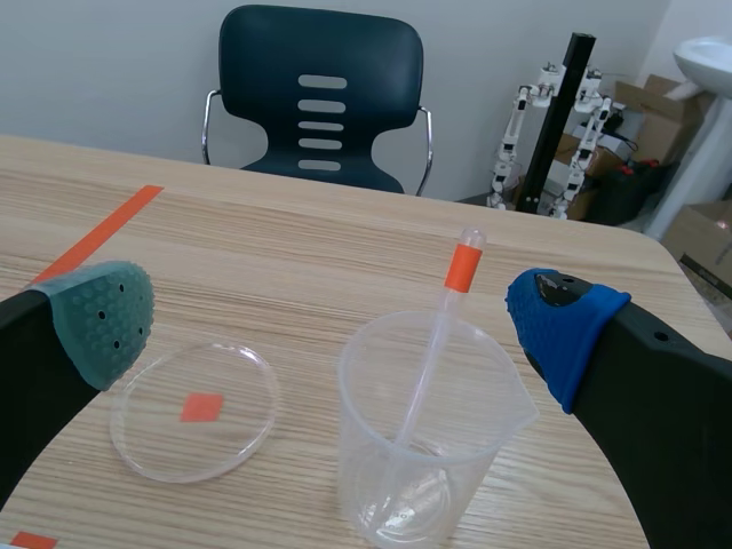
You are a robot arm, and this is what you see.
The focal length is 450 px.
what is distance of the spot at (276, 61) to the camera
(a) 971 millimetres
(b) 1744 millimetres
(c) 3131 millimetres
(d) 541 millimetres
(a)
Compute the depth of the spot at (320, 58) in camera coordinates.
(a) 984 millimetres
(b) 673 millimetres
(a)
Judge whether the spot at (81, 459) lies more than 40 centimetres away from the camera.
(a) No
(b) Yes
(a)
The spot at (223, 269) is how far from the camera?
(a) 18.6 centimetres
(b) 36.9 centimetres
(b)
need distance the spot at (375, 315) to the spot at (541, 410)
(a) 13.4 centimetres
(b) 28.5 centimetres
(a)
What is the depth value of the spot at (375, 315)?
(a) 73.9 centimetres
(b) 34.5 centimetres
(b)
